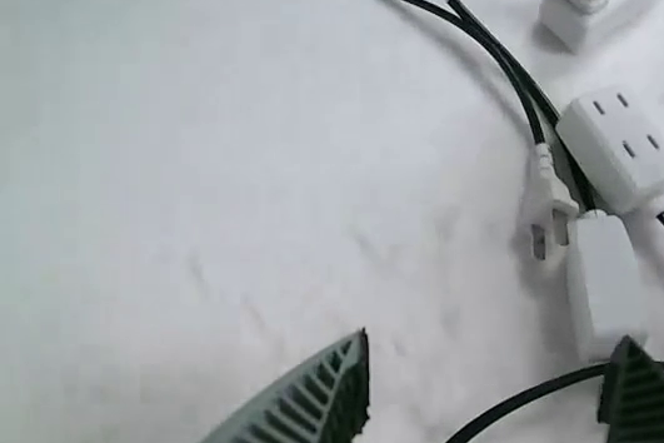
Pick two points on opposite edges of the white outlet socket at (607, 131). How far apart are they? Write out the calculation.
True size ≈ 4.5 cm
Edges: (584, 95), (652, 199)
Apparent size = √((652 - 584)² + (199 - 95)²) = 124 px
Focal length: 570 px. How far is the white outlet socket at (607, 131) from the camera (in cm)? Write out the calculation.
Distance = focal length · true size / apparent size = 570 · 4.5 / 124 = 20.7 cm
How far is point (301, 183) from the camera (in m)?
0.226
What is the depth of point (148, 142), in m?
0.238
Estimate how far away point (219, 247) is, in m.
0.224
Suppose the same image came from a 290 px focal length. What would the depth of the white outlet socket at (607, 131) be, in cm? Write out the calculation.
Distance = focal length · true size / apparent size = 290 · 4.5 / 124 = 10.5 cm
